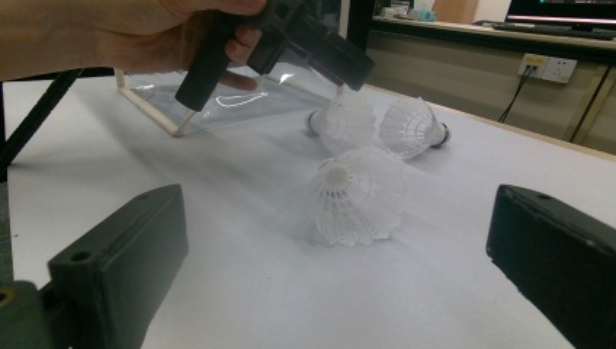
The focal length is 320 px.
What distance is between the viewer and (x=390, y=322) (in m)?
0.153

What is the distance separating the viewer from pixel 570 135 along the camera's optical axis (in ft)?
4.089

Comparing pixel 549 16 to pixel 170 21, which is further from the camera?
pixel 549 16

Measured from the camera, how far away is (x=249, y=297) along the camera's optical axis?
161 mm

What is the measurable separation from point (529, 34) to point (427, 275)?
146.2cm

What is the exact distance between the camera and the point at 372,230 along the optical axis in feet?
0.688

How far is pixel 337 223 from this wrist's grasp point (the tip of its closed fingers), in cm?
10.4

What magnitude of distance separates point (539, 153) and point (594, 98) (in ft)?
3.844

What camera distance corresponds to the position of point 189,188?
0.246m

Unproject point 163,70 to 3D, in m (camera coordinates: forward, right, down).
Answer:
(0.256, -0.118, -0.084)

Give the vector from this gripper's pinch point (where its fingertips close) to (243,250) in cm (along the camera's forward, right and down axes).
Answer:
(7.7, -4.7, 4.0)

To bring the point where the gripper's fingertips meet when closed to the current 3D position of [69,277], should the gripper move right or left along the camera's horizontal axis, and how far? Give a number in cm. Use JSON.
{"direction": "left", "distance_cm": 4.8}

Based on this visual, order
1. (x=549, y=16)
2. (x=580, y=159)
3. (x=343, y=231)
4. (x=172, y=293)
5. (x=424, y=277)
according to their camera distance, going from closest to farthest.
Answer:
(x=172, y=293) → (x=424, y=277) → (x=343, y=231) → (x=580, y=159) → (x=549, y=16)

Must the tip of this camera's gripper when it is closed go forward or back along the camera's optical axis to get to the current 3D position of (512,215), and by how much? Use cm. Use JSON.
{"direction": "back", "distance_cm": 3.6}

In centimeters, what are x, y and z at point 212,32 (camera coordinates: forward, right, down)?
(24.1, -7.2, -10.8)

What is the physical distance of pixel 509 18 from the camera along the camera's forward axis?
5.011 ft

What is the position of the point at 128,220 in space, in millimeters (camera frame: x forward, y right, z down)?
(66, -38, 10)

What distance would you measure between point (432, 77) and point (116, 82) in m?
1.447

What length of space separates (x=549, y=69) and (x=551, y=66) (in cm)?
1.1

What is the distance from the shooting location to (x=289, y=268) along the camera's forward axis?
0.180 m

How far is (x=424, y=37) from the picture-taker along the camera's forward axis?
150.6cm

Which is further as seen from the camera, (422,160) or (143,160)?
(422,160)

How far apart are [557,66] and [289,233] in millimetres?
1460

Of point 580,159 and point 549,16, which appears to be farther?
point 549,16

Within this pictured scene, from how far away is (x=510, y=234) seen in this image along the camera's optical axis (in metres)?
0.077

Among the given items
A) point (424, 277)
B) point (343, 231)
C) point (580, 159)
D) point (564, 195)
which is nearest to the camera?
point (424, 277)

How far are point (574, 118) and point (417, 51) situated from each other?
28.01 inches
